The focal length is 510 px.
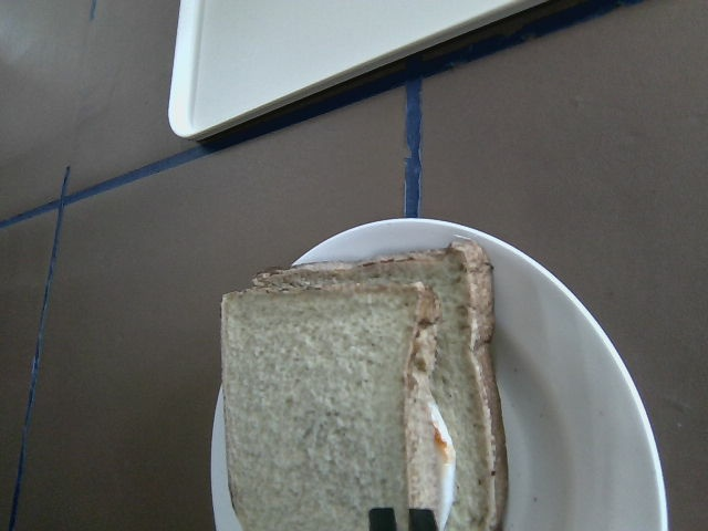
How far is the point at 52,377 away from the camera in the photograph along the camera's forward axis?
45.4cm

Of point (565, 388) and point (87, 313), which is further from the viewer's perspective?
point (87, 313)

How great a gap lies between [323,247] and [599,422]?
0.445ft

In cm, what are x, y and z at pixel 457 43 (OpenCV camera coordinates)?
(5.3, -11.3, 26.1)

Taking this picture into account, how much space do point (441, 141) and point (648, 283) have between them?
4.57 inches

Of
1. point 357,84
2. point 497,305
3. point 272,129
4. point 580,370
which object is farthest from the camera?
point 272,129

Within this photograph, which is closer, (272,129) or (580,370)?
(580,370)

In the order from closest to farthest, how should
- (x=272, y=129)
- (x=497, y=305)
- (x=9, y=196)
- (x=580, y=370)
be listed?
(x=580, y=370)
(x=497, y=305)
(x=272, y=129)
(x=9, y=196)

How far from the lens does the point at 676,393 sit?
17.8cm

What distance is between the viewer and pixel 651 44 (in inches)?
8.08

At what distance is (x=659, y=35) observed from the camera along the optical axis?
20.4 centimetres

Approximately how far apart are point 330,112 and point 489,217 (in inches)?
5.01

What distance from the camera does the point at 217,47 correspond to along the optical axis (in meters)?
0.391

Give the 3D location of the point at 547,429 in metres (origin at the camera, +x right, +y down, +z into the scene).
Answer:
(0.071, 0.061, 0.187)

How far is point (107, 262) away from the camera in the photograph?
1.421ft

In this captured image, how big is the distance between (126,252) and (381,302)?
1.007ft

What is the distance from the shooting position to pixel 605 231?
202 mm

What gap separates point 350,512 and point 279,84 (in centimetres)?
26.3

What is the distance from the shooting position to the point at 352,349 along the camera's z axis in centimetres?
18.6

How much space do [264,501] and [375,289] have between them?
0.323ft

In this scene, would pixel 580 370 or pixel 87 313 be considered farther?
pixel 87 313

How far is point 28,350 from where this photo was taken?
1.618 feet

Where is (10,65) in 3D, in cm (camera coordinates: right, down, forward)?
(-47.3, -27.3, 69.9)
